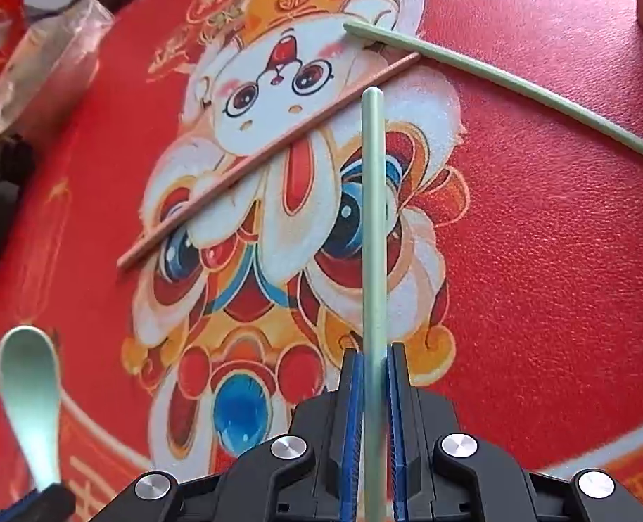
depth of the long pale green chopstick located at <373, 215> (inches):
5.4
greater camera distance (the surface at <45, 385>, the surface at <610, 65>):
surface at <45, 385>
Distance (the cartoon rabbit located at <275, 88>, the pinkish brown chopstick located at <259, 157>) (inches):
2.2
